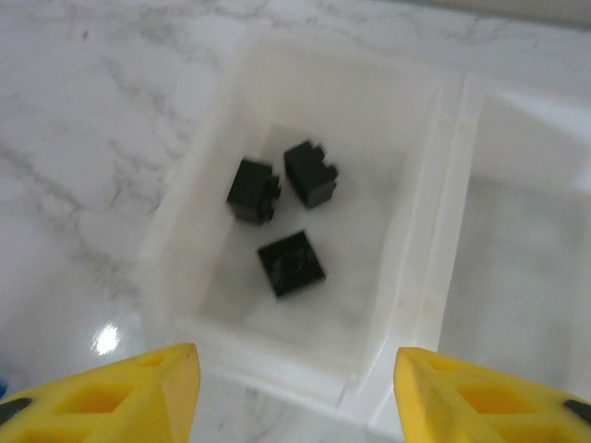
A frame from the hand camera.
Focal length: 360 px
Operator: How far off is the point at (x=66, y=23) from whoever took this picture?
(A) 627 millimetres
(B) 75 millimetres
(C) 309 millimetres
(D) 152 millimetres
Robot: (C) 309 millimetres
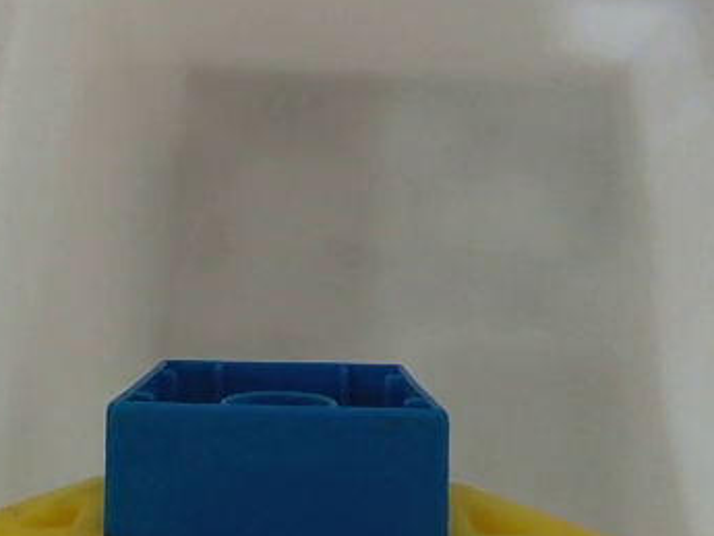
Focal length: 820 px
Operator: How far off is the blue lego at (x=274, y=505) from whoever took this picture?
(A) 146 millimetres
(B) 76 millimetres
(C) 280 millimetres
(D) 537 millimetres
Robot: (B) 76 millimetres
